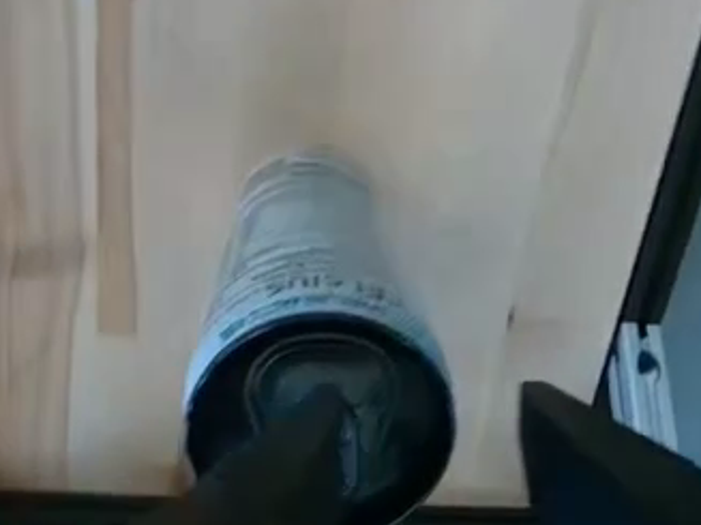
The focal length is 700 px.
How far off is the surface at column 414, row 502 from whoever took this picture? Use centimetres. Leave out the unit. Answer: 14.5
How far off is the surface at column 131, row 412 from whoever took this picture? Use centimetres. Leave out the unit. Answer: 30.9
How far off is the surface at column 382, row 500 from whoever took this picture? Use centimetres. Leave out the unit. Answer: 14.4
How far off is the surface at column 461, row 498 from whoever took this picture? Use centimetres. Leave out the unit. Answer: 34.2
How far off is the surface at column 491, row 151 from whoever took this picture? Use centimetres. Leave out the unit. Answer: 28.0
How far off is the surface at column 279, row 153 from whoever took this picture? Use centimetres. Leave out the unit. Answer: 27.3
